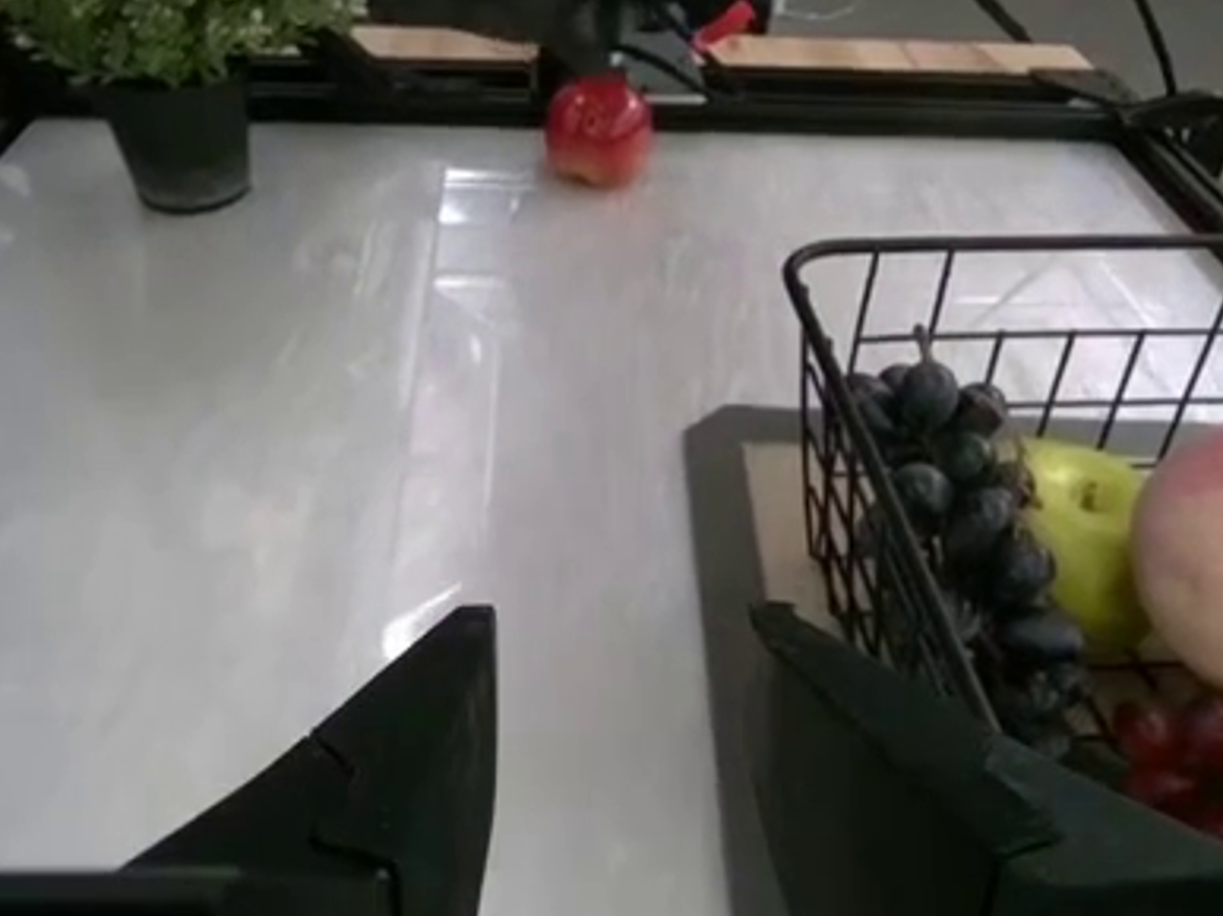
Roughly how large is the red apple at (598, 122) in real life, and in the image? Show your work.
Real size ≈ 6.0 cm
Opposite edges: (598, 74), (598, 184)
Size in pixels = 184 − 74 = 110 px
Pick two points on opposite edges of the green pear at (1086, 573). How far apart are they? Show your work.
Real size ≈ 6.5 cm
Opposite edges: (1081, 447), (1090, 649)
Size in pixels = √((1090 − 1081)² + (649 − 447)²) = 202 px
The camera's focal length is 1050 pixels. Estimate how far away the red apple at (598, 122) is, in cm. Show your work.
Depth = focal length × real size / size in pixels = 1050 × 6.0 / 110 = 57.3 cm
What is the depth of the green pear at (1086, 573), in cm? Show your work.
Depth = focal length × real size / size in pixels = 1050 × 6.5 / 202 = 33.8 cm
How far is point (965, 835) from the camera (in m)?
0.063
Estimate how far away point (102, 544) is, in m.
0.391
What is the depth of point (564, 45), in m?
0.609
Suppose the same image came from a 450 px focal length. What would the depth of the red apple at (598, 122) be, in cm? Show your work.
Depth = focal length × real size / size in pixels = 450 × 6.0 / 110 = 24.5 cm
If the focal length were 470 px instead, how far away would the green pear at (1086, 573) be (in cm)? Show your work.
Depth = focal length × real size / size in pixels = 470 × 6.5 / 202 = 15.1 cm
